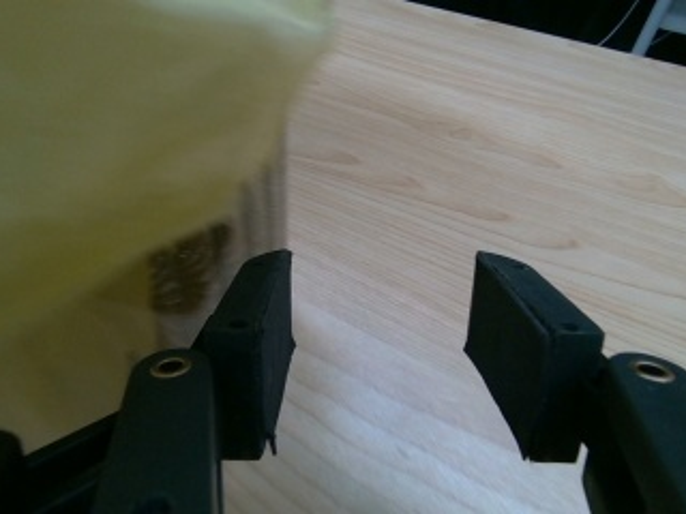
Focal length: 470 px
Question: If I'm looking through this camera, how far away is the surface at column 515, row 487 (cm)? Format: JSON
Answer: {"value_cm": 14.3}

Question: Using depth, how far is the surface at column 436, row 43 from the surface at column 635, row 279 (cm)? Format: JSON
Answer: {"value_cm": 24.3}

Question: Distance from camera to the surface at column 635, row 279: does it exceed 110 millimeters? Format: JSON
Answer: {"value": true}

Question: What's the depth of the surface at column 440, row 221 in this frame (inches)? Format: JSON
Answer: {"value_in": 8.8}

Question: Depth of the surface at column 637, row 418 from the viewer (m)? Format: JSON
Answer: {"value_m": 0.057}

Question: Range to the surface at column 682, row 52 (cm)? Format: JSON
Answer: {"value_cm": 160.3}

